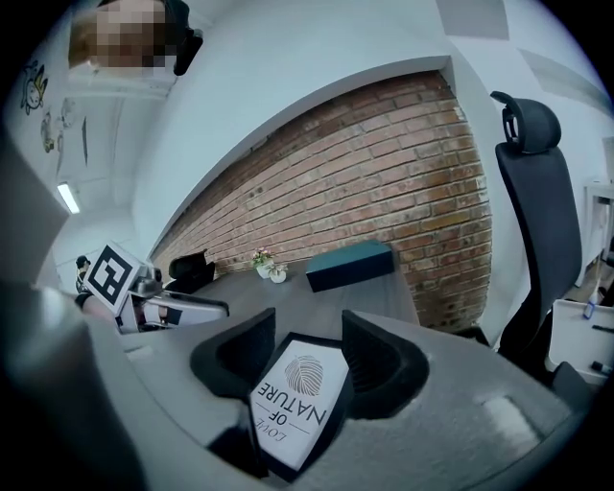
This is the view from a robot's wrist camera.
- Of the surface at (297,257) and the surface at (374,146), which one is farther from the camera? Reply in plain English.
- It would be the surface at (297,257).
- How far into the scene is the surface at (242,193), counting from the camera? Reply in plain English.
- The depth is 810 mm.
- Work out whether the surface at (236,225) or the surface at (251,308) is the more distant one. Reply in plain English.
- The surface at (236,225), by depth.
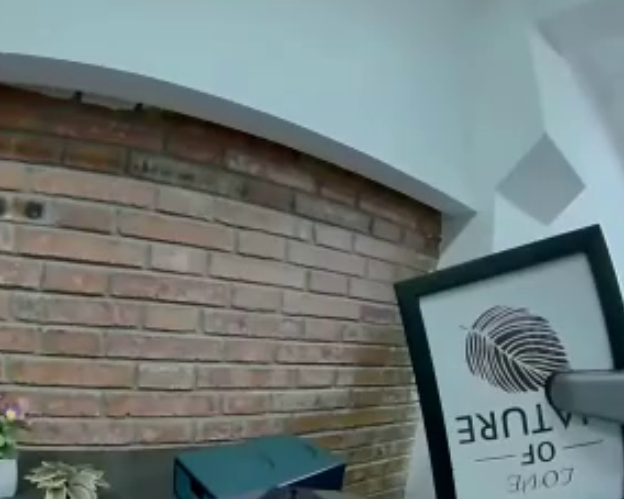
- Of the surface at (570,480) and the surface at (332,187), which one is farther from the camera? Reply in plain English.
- It would be the surface at (332,187).
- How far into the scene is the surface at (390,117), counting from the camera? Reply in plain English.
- The depth is 786 mm.
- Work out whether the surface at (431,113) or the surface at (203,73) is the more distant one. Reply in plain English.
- The surface at (431,113), by depth.
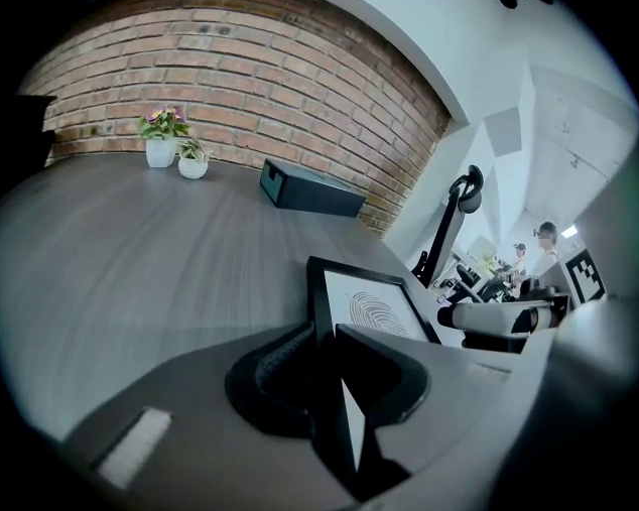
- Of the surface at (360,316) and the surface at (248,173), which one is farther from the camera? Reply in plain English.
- It would be the surface at (248,173).
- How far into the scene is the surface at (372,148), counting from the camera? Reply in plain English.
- The depth is 539 mm.
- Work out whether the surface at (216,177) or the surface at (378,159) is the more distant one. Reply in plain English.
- The surface at (378,159), by depth.
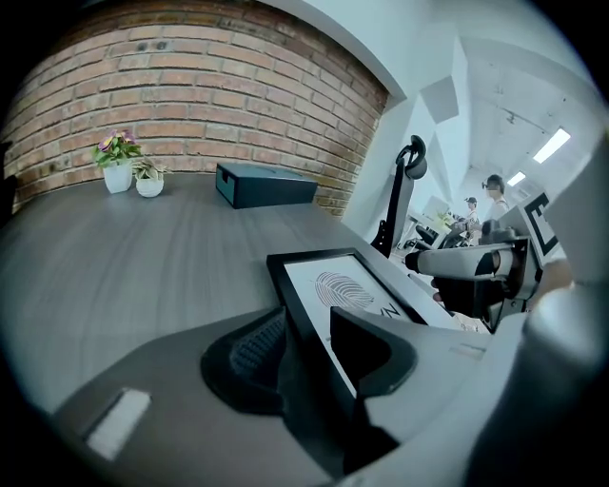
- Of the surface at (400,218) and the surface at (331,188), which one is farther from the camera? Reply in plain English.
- It would be the surface at (331,188).
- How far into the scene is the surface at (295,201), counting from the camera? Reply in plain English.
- The depth is 374 mm.
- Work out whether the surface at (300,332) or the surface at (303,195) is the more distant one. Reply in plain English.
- The surface at (303,195), by depth.
